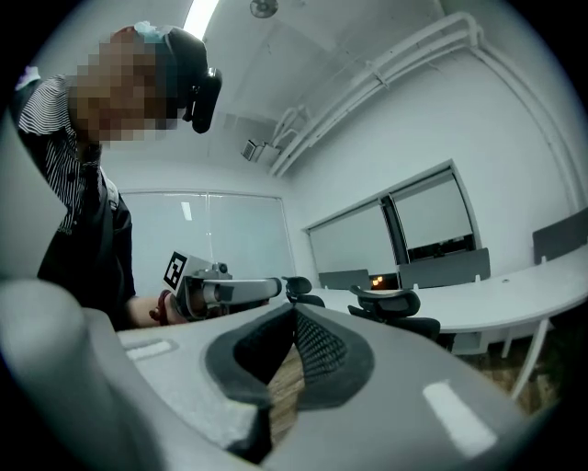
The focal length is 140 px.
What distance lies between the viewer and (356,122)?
1.43 meters

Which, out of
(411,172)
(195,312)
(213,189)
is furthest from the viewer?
(213,189)

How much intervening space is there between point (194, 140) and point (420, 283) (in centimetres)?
342.6

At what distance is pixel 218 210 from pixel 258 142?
128.9 centimetres

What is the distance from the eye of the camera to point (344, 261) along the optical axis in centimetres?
186.5

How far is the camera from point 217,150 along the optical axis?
1868 mm

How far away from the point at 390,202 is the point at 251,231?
1.82 metres

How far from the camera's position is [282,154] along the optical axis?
1.94 metres

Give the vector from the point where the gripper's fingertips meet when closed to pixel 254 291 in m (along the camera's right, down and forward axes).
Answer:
(-0.043, 0.018, 0.054)

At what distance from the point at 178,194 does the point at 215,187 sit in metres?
0.51

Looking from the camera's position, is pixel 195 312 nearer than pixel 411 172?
Yes

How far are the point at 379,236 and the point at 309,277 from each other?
127.4cm

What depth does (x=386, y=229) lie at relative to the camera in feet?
4.60

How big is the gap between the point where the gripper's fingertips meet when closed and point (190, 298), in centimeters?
15.4

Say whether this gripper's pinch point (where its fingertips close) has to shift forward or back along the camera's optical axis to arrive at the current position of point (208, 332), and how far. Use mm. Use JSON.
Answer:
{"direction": "back", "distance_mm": 44}

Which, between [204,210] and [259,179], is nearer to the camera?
[204,210]

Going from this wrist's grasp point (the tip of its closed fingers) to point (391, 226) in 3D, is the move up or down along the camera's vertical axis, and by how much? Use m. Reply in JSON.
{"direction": "up", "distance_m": 0.135}

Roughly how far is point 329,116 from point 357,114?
0.41m

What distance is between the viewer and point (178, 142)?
1533 millimetres

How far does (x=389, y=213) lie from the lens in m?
1.42

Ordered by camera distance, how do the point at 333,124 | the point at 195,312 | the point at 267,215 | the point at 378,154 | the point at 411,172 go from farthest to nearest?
the point at 267,215
the point at 333,124
the point at 378,154
the point at 411,172
the point at 195,312

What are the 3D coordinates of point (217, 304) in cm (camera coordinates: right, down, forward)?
(-10.4, 9.4, 16.0)

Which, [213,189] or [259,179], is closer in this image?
[213,189]

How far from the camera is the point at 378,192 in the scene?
1.34 m

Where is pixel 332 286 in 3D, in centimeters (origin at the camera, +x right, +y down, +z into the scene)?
(52.4, 73.7, 183.9)

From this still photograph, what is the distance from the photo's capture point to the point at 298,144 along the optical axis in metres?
1.85

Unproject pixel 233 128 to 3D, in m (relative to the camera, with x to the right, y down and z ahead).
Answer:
(-1.111, -1.928, 2.054)
